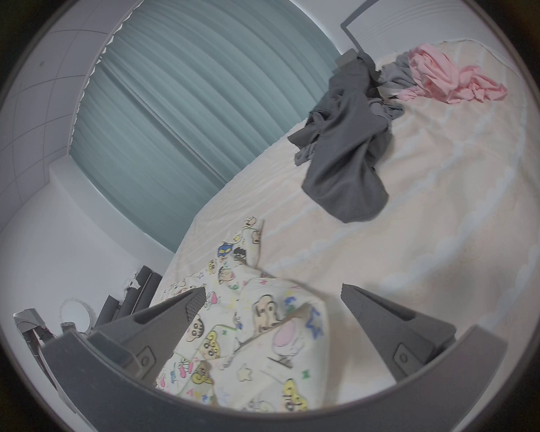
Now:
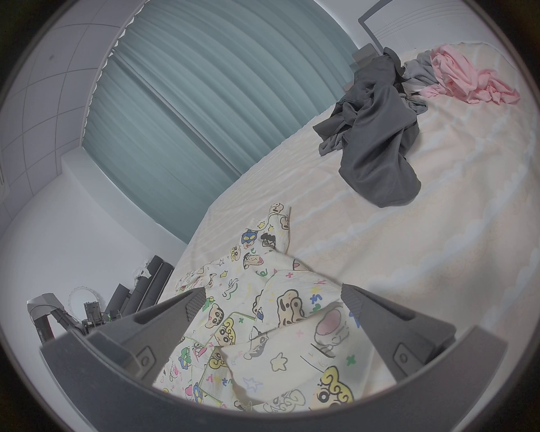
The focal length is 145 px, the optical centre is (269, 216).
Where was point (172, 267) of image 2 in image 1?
[160, 278]
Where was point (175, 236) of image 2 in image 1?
[163, 246]
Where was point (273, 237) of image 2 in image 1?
[245, 252]
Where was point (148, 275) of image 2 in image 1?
[138, 286]
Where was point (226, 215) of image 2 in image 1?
[209, 226]
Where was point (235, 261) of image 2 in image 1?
[212, 274]
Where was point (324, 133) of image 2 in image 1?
[299, 143]
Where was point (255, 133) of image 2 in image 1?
[239, 141]
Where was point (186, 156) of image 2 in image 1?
[172, 165]
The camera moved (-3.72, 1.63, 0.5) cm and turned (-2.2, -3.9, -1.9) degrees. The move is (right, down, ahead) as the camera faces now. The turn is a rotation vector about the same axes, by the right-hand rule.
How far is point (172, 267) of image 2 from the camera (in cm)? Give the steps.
Match in image 1: (160, 278)
Lens distortion: too large to triangulate
Depth ≈ 193.1 cm
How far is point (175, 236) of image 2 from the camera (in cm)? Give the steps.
Match in image 1: (163, 246)
Lens distortion: too large to triangulate
Depth ≈ 223.6 cm
